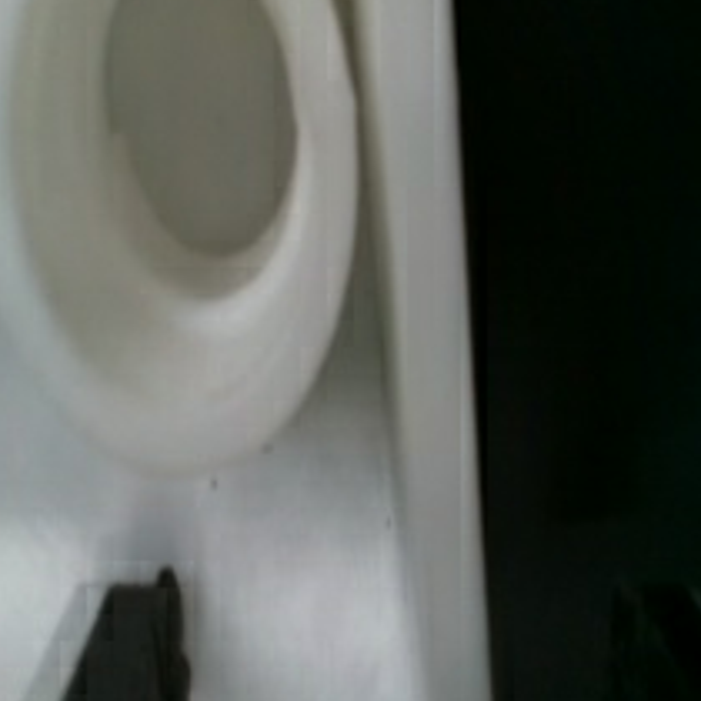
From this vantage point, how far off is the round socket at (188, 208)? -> 73 mm
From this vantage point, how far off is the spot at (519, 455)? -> 82 mm
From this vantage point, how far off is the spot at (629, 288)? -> 83 mm
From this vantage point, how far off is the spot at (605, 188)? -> 79 mm
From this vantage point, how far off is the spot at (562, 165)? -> 78 mm
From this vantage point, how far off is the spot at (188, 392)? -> 56 mm
